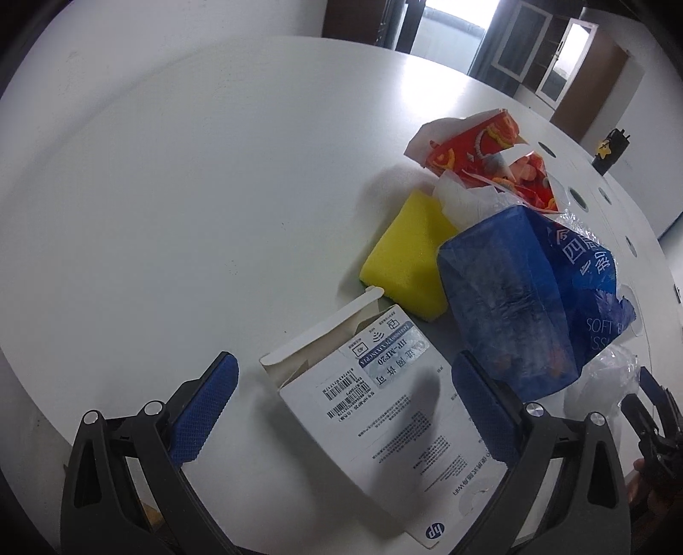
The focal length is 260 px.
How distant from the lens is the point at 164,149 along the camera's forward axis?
219 millimetres

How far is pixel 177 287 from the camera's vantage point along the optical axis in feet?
0.496

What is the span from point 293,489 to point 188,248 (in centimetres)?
17.2

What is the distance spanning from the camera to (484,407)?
0.080 meters

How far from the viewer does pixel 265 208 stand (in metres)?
0.194

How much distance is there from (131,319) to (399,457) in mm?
181

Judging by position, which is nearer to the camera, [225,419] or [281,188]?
[225,419]

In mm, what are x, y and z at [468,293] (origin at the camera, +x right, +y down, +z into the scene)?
(69, 6, 135)

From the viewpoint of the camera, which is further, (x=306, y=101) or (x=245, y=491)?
(x=306, y=101)

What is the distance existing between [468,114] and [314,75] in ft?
1.000

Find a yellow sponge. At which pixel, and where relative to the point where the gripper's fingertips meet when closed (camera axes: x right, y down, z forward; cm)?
(406, 261), offset (3.7, -4.8, 2.6)

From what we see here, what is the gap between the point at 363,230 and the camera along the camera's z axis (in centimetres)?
19.8

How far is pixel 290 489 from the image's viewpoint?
107mm

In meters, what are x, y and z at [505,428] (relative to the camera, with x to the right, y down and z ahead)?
(0.052, 0.048, 0.064)

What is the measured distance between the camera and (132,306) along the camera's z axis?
0.137 meters

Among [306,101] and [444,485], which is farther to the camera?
[306,101]

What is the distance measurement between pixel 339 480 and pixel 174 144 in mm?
350

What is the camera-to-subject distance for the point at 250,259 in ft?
0.559

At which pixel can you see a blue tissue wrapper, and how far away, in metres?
(525, 295), 0.111 metres

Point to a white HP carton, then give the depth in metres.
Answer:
(384, 427), 0.105 metres

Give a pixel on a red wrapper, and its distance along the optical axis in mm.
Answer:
[483,150], 152 mm
